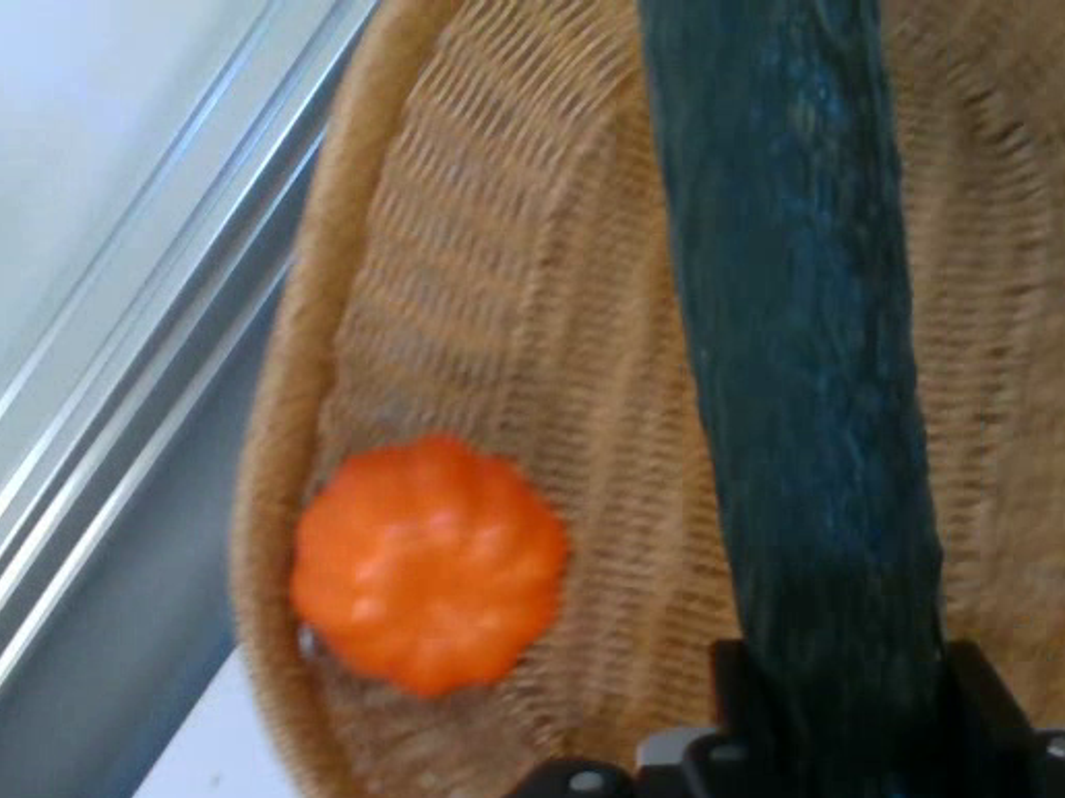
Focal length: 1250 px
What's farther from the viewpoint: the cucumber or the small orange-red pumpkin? the small orange-red pumpkin
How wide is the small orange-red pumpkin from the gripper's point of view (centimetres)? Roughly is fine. 8 centimetres
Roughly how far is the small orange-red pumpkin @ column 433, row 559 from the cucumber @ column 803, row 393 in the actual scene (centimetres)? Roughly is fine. 23 centimetres
